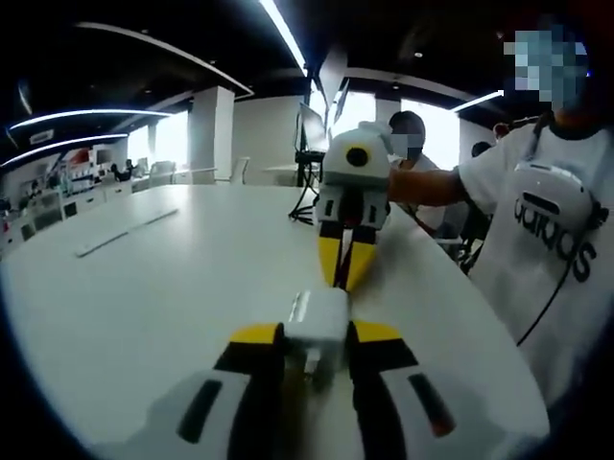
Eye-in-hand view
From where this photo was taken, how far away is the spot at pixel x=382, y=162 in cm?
20.7 centimeters.
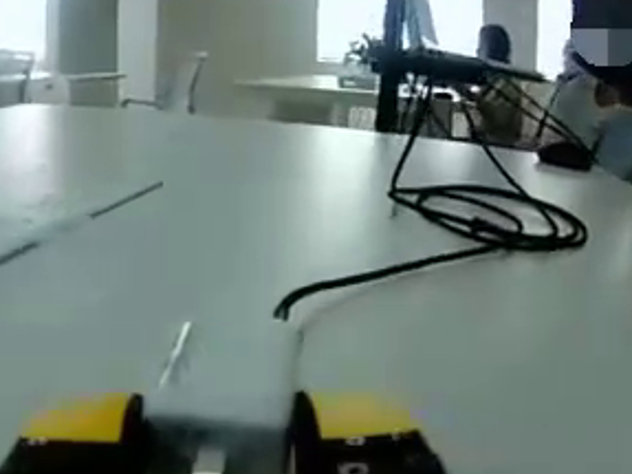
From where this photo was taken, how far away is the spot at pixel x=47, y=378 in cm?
14.1 centimeters.
